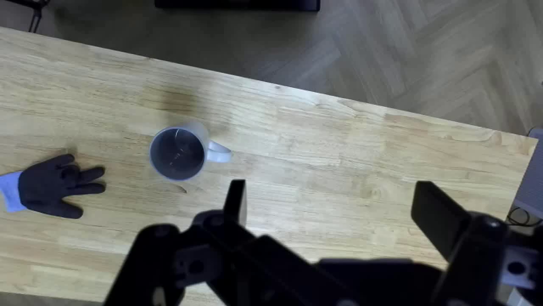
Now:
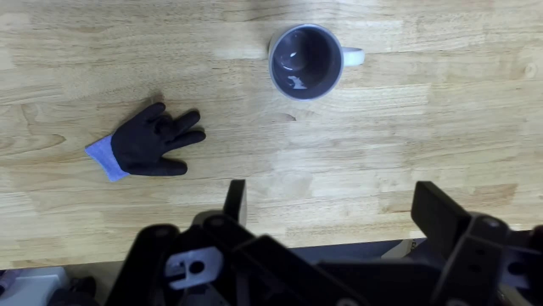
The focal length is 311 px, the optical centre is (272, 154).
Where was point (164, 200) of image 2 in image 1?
[54, 239]
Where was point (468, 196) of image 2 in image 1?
hidden
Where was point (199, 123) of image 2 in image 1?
[102, 178]
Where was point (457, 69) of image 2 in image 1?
[319, 180]
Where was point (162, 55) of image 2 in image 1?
[85, 118]
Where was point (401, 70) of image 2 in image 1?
[276, 172]
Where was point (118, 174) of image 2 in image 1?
[16, 206]
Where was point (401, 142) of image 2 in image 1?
[273, 229]
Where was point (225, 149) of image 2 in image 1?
[121, 204]
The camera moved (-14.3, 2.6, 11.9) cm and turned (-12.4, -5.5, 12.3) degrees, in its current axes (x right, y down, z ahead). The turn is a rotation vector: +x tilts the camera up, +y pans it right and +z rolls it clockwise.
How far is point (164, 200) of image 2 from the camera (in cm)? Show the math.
Match in image 1: (54, 239)
Lens distortion: small
Corrected for the turn = (54, 239) rotated by (12.4, 5.5, -12.3) degrees = (118, 204)
Disparity in x = 118 - 164 = -46 px
Pixels from centre = 118 - 272 = -154 px
Depth = (focal length * move right - pixels from centre * move ahead) / disparity = (311 * (-14.3) - (-154) * 11.9) / (-46) = (-4447.3 - (-1832.6)) / (-46) = -2614.7 / (-46) = 56.8 cm
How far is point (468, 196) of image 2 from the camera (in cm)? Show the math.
Match in image 1: hidden, so can't triangulate
Estimated depth ~ 60.8 cm
